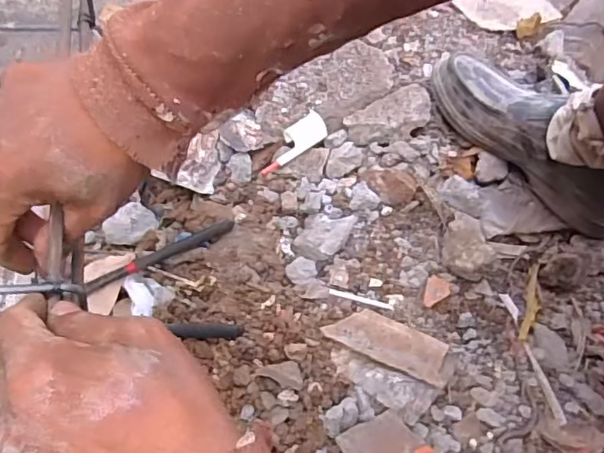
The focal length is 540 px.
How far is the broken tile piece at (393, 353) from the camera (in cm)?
49.0
